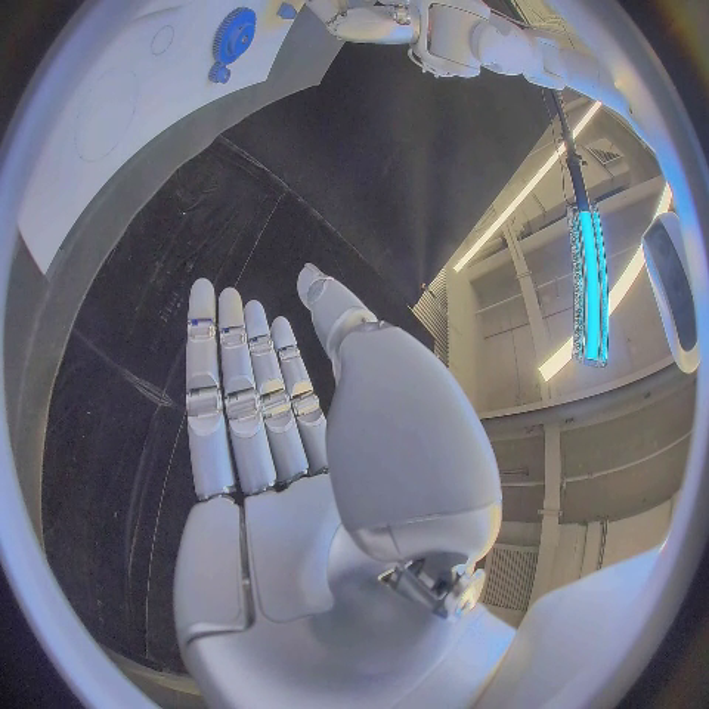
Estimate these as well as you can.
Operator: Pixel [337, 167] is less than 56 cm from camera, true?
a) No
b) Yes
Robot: a) No
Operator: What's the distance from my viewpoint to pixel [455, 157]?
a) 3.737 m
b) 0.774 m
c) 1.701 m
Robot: b) 0.774 m
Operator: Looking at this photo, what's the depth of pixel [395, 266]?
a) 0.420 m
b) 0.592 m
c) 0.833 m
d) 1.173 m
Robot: d) 1.173 m
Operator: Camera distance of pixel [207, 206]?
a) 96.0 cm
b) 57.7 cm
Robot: b) 57.7 cm
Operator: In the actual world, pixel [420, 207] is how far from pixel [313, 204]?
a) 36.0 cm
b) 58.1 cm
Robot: b) 58.1 cm
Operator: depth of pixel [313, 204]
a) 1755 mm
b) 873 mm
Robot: b) 873 mm
